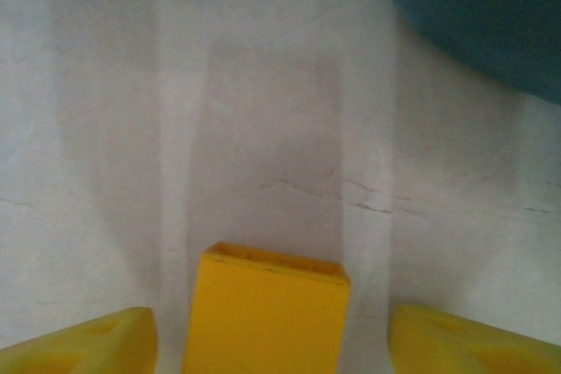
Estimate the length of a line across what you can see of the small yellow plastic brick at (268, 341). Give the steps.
Physical size ≈ 3.1 cm
Edges: (189, 329), (338, 353)
Size in the image = √((338 - 189)² + (353 - 329)²) = 151 px
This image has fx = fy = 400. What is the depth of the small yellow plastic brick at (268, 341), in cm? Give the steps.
Depth = focal length · physical size / size in the image = 400 · 3.1 / 151 = 8.2 cm
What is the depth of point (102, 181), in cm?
10.0
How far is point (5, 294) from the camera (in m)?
0.102
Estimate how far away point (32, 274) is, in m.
0.101
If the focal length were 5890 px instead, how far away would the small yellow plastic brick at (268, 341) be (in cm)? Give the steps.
Depth = focal length · physical size / size in the image = 5890 · 3.1 / 151 = 120.9 cm
